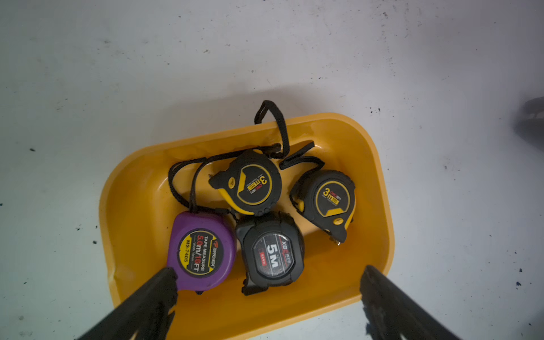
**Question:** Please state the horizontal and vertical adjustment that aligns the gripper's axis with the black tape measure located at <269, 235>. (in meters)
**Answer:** 0.001 meters to the right / 0.052 meters down

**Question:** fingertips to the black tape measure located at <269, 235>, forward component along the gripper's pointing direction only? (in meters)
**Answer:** 0.077 meters

